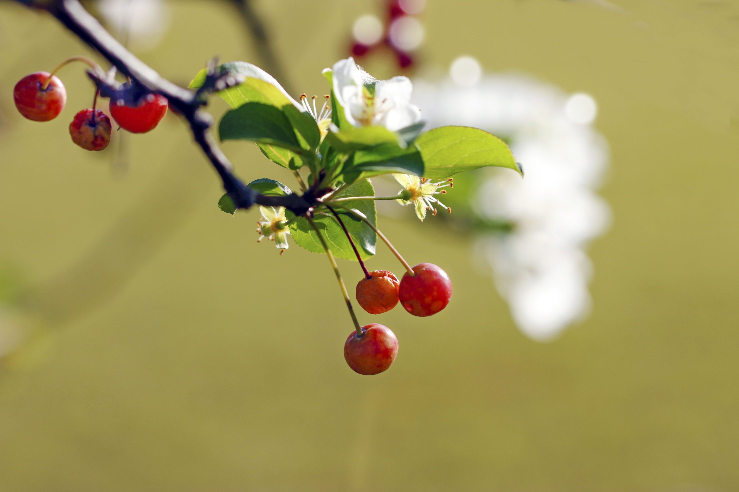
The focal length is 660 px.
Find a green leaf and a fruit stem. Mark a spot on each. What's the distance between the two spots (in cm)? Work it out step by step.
Green leaf: pixel (462, 151), depth ≈ 13.8 cm
Fruit stem: pixel (338, 277), depth ≈ 15.2 cm
Difference across the image ≈ 3.8 cm
Depth difference = 15.2 − 13.8 = 1.4 cm
Total distance = √(difference across the image² + depth difference²) = √(3.8² + 1.4²) = 4.0 cm
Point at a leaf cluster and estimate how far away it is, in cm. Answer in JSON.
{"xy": [341, 156], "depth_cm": 13.9}
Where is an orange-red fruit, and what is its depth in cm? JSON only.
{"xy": [140, 114], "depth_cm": 12.7}
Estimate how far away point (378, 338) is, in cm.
14.8
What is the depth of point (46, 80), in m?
0.140
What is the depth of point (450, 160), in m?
0.139
